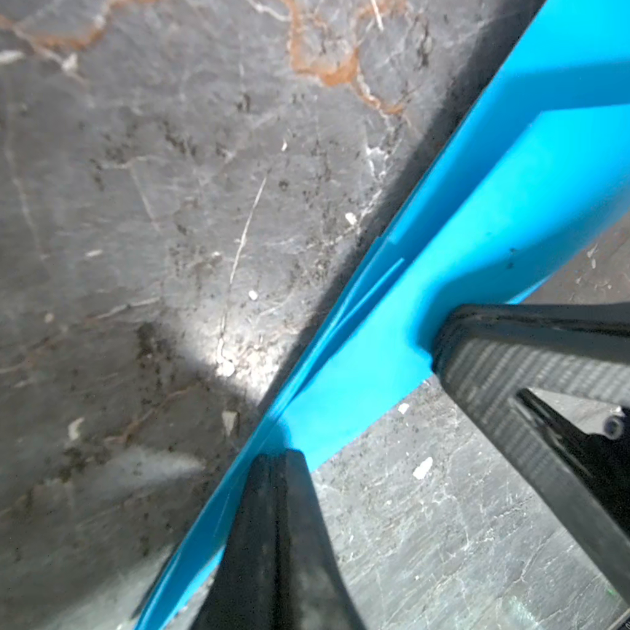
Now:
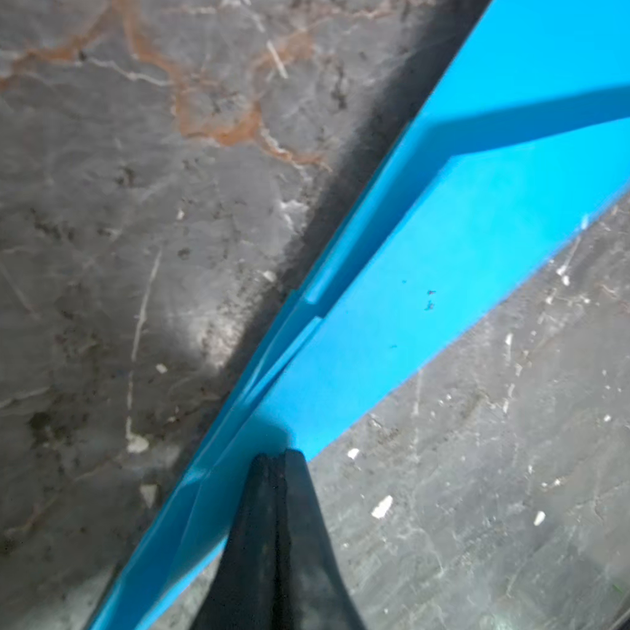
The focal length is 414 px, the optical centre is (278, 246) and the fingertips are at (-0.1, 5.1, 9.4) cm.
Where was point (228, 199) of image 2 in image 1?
[324, 137]
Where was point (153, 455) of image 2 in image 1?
[237, 381]
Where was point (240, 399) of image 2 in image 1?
[324, 336]
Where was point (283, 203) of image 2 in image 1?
[368, 148]
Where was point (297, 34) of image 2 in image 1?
out of view
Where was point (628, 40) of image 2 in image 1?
out of view
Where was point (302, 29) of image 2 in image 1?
out of view
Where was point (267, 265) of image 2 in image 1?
[349, 207]
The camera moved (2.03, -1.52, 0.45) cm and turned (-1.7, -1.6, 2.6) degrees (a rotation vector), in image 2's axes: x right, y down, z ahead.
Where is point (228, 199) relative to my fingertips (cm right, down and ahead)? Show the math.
Same point in image 1: (324, 137)
Lens distortion: small
With the camera's turn undone = (324, 137) rotated by (1.7, 1.6, -2.6) degrees = (331, 121)
Shift in x = 331 − 228 = 103 px
Pixels from centre = 331 − 278 = 53 px
Depth = (focal length × move right − pixels from centre × move ahead) ÷ shift = (414 × 2.03 − 53 × 0.45) ÷ 103 = (840.42 − 23.85) ÷ 103 = 816.57 ÷ 103 = 7.9 cm
Right of the camera = (x − centre x) × depth ÷ focal length = (228 − 278) × 7.9 ÷ 414 = -1.0 cm
Down from the camera = (y − centre y) × depth ÷ focal length = (199 − 246) × 7.9 ÷ 414 = -0.9 cm
From the fingertips = (right, down, depth) − fingertips = (-1.0, -0.9, 7.9) − (-0.1, 5.1, 9.4) = (-0.9, -6.0, -1.5) cm
Would the fingertips close on that exact spot? no
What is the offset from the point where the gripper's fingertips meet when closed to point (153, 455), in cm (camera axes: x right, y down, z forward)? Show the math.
Same point in image 1: (237, 381)
Lens distortion: small
With the camera's turn undone = (237, 381) rotated by (1.7, 1.6, -2.6) degrees = (255, 369)
Shift in x = 255 − 153 = 102 px
Pixels from centre = 255 − 278 = -23 px
Depth = (focal length × move right − pixels from centre × move ahead) ÷ shift = (414 × 2.03 − (-23) × 0.45) ÷ 102 = (840.42 − (-10.35)) ÷ 102 = 850.77 ÷ 102 = 8.3 cm
Right of the camera ≈ -2.5 cm
Down from the camera ≈ 3.9 cm
From the fingertips = (right, down, depth) − fingertips = (-2.5, 3.9, 8.3) − (-0.1, 5.1, 9.4) = (-2.4, -1.2, -1.1) cm
Would the fingertips close on that exact spot? maybe
